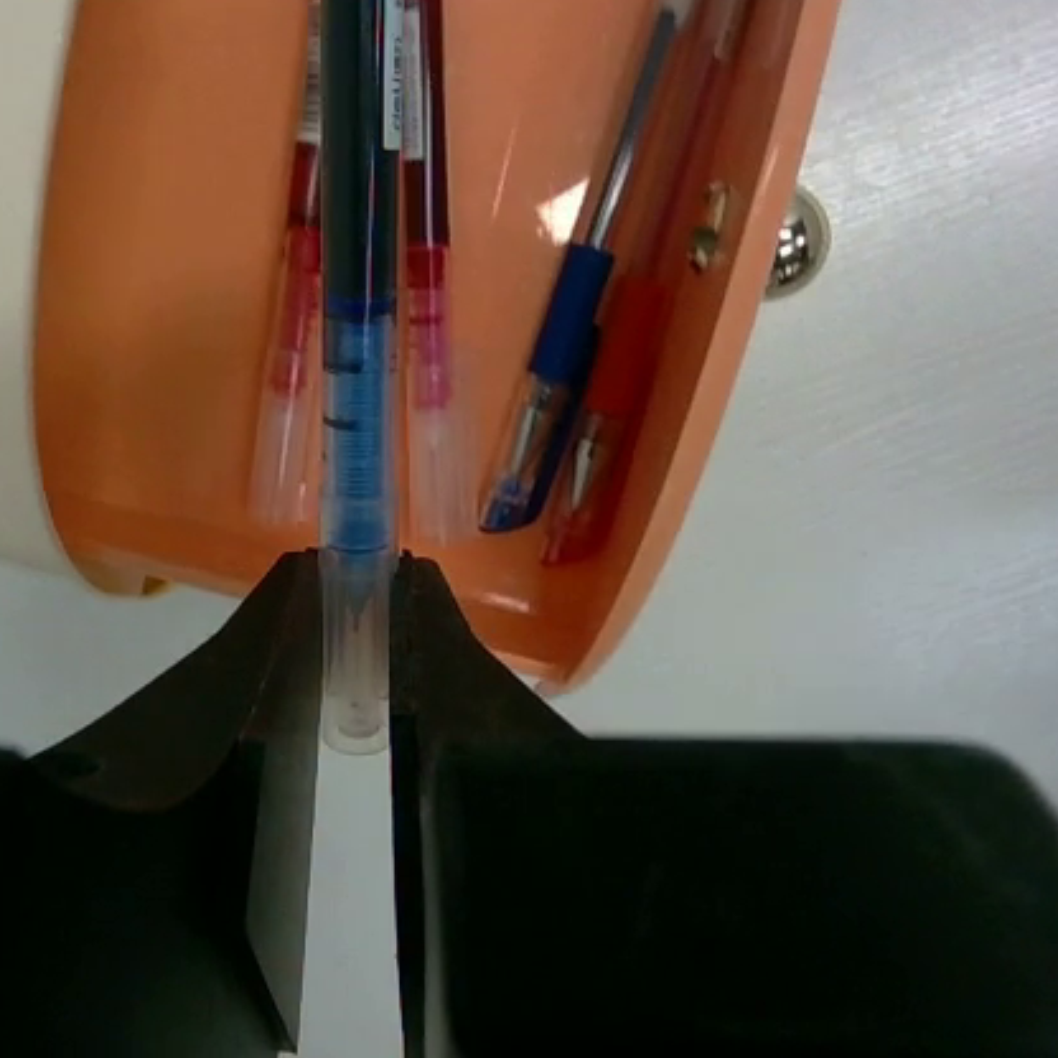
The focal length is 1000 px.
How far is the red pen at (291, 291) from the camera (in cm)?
21.4
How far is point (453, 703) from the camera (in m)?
0.09
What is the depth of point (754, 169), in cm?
14.8
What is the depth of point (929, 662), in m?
0.39
